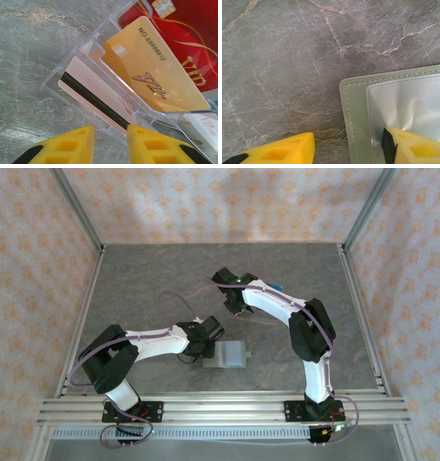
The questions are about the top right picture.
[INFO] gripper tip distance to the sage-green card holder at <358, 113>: 15 millimeters.
